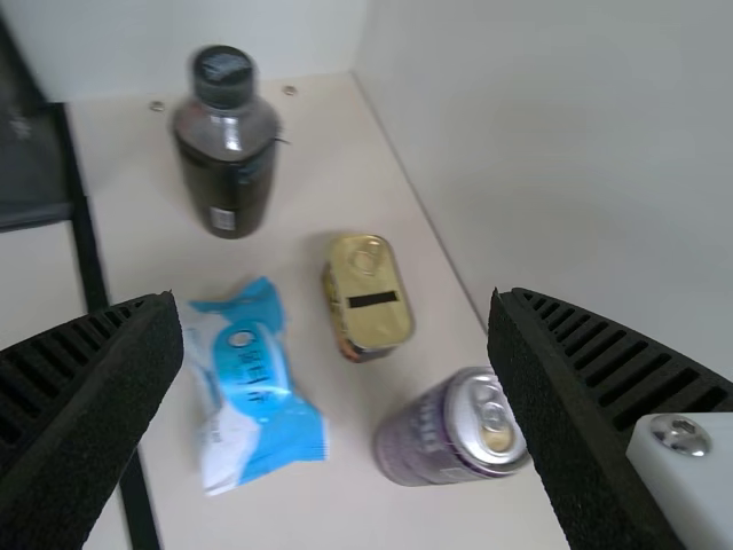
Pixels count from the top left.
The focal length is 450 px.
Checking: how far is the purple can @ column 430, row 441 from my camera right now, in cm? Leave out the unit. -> 25.0
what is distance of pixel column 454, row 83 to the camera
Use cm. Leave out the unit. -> 38.7
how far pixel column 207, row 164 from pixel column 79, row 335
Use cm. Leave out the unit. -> 24.4
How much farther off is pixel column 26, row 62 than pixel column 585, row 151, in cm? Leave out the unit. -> 9.4
